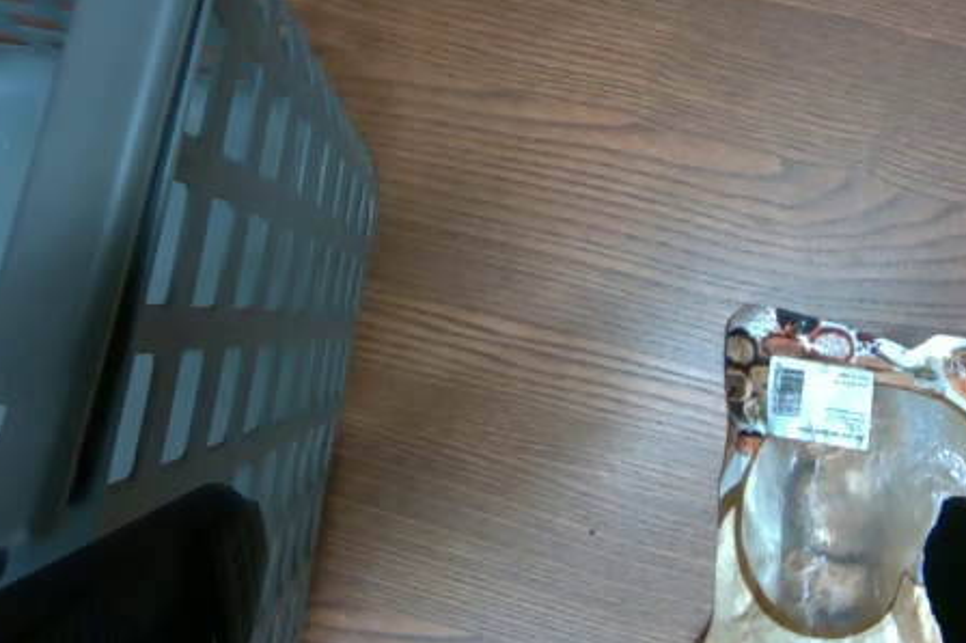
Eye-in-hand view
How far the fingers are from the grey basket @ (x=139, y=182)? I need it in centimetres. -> 8 cm
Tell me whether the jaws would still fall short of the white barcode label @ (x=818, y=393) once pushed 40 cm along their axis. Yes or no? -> No
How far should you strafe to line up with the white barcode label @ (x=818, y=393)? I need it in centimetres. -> Right 11 cm
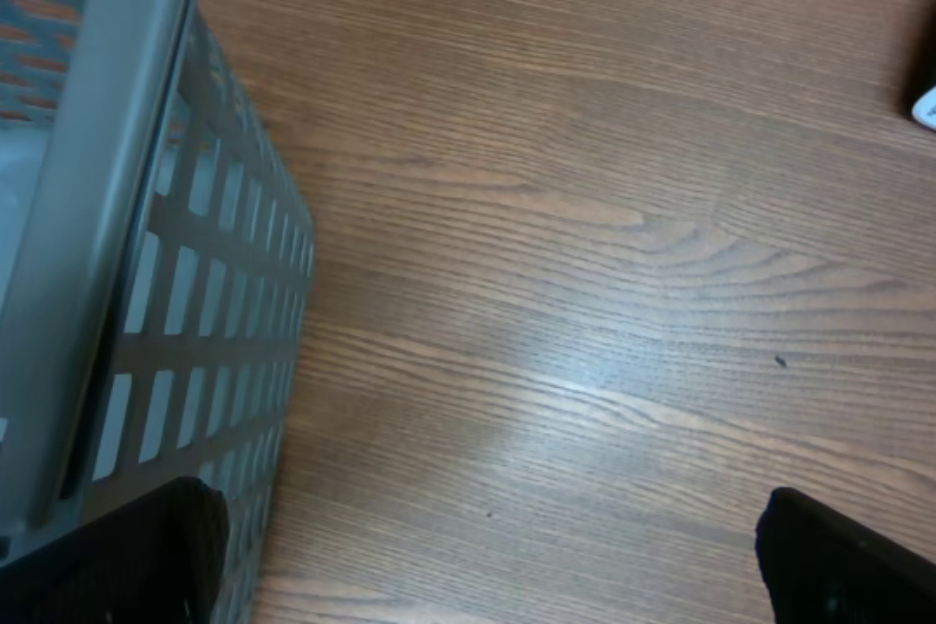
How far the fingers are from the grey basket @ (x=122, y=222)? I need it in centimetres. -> 9 cm
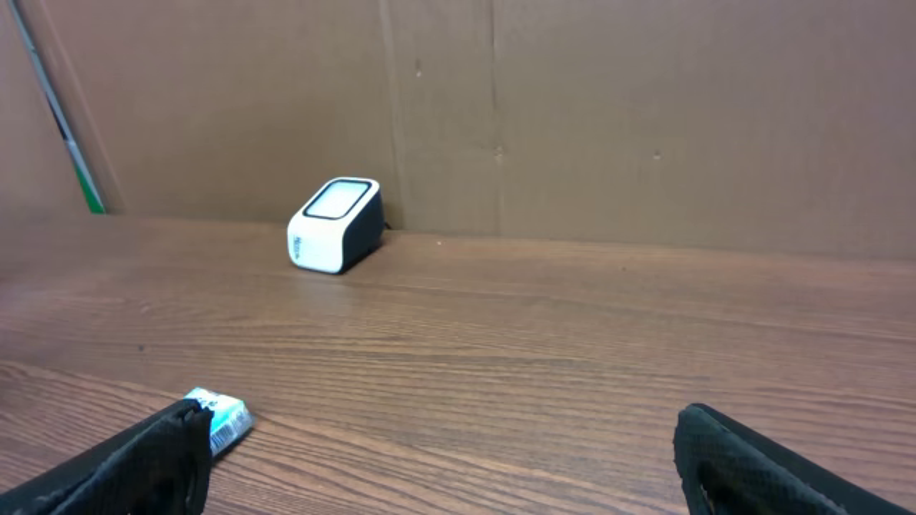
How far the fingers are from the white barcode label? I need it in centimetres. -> 30 cm
